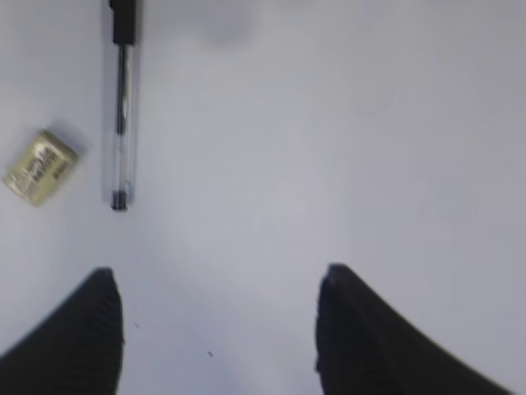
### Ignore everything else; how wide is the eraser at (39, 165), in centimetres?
about 2.4 centimeters

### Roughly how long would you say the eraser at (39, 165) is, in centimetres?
about 3.4 centimeters

